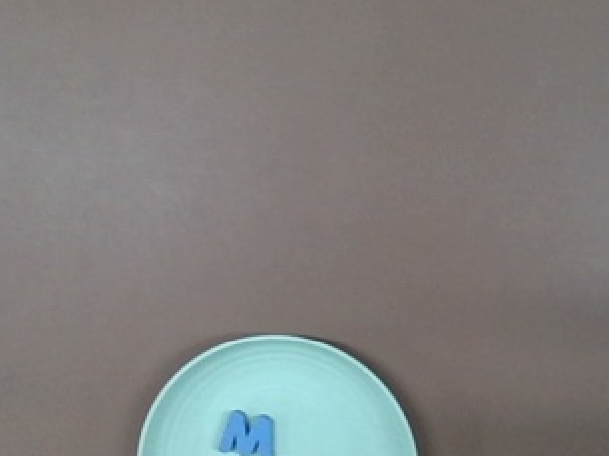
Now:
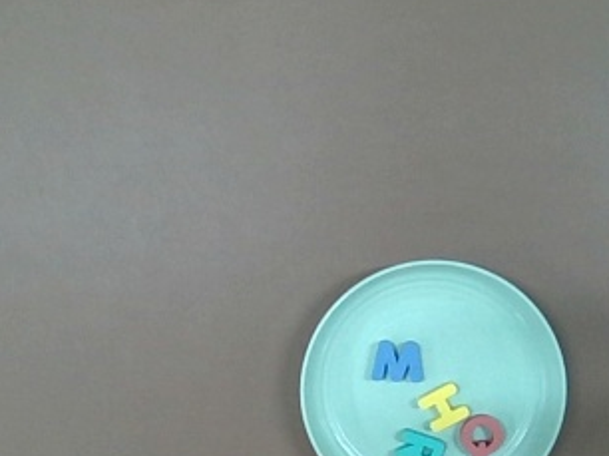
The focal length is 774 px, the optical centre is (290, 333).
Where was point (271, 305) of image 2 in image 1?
[120, 361]
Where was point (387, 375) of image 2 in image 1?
[234, 448]
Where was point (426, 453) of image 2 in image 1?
out of view
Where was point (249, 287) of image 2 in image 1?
[98, 339]
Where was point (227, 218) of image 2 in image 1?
[81, 263]
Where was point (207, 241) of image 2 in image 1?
[58, 286]
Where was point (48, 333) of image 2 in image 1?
out of view
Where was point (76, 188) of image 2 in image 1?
out of view
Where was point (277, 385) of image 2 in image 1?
[119, 445]
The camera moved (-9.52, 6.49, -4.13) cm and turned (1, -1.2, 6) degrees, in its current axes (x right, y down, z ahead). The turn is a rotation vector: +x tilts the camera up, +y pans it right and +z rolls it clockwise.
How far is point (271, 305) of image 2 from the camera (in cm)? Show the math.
Match in image 1: (120, 361)
Lens distortion: small
With the camera's turn undone = (120, 361) rotated by (-1, 1.2, -6) degrees = (141, 391)
Disparity in x = 141 - 271 = -130 px
Pixels from centre = 141 - 290 = -149 px
Depth = (focal length · move right - pixels from centre · move ahead) / disparity = (774 · (-9.52) - (-149) · (-4.13)) / (-130) = (-7368.48 - 615.37) / (-130) = -7983.85 / (-130) = 61.4 cm
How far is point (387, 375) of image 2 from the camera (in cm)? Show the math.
Match in image 1: (234, 448)
Lens distortion: small
With the camera's turn undone = (234, 448) rotated by (-1, 1.2, -6) degrees = (263, 466)
Disparity in x = 263 - 387 = -124 px
Pixels from centre = 263 - 290 = -27 px
Depth = (focal length · move right - pixels from centre · move ahead) / disparity = (774 · (-9.52) - (-27) · (-4.13)) / (-124) = (-7368.48 - 111.51) / (-124) = -7479.99 / (-124) = 60.3 cm
